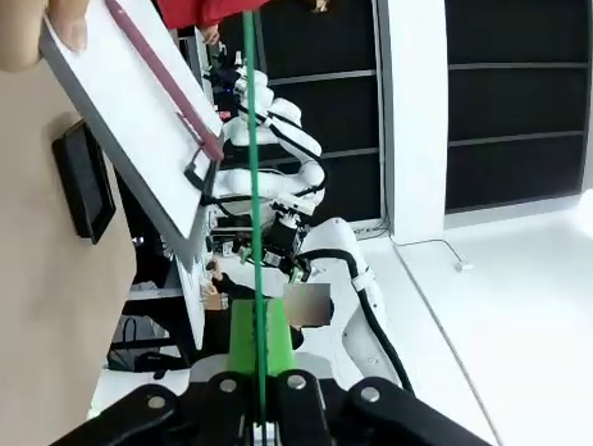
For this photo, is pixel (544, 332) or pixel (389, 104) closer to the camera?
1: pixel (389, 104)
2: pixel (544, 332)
2
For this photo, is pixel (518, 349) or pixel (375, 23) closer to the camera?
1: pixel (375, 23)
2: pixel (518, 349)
2
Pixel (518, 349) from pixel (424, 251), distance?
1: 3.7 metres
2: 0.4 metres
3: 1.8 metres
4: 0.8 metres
3
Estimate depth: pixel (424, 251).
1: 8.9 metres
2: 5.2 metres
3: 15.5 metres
2
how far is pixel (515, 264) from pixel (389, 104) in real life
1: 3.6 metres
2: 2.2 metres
2
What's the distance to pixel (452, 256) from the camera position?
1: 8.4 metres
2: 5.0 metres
2
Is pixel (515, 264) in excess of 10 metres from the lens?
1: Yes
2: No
2
